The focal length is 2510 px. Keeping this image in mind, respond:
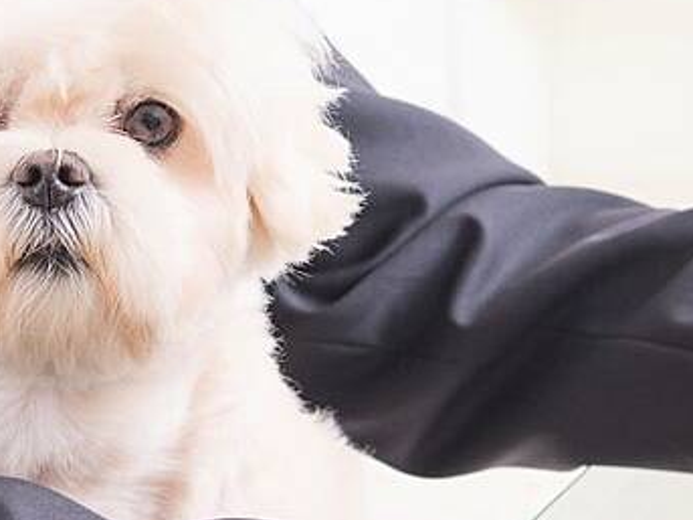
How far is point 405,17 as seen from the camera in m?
3.33

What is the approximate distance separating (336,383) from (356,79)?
194 mm

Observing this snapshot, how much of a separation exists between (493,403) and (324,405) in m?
0.10

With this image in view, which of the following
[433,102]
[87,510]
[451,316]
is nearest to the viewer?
[87,510]

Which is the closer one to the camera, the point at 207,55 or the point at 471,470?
the point at 207,55

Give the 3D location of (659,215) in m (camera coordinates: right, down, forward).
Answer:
(0.16, -0.02, 1.29)

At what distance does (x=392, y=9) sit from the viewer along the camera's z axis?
3297 mm

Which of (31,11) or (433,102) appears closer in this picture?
(31,11)

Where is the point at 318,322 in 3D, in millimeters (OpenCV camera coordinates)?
(-15, 33, 1339)

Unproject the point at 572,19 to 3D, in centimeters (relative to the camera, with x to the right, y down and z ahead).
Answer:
(32, -34, 358)

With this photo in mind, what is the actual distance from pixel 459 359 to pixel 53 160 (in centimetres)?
41

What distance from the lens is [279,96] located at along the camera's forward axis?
1.01m

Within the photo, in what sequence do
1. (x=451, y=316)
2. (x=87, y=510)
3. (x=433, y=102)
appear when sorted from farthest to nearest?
(x=433, y=102), (x=451, y=316), (x=87, y=510)

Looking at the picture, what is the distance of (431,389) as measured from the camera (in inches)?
51.7

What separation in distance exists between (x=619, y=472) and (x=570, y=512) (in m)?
0.10

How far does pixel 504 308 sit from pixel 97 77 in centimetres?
37

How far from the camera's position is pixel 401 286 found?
1.32 meters

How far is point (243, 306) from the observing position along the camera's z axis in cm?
108

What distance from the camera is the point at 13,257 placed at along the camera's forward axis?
3.08ft

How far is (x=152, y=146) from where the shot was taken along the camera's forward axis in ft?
3.27

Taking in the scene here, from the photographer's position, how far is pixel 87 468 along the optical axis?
1.00m

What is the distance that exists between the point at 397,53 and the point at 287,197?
232 cm

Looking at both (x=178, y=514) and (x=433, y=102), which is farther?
(x=433, y=102)
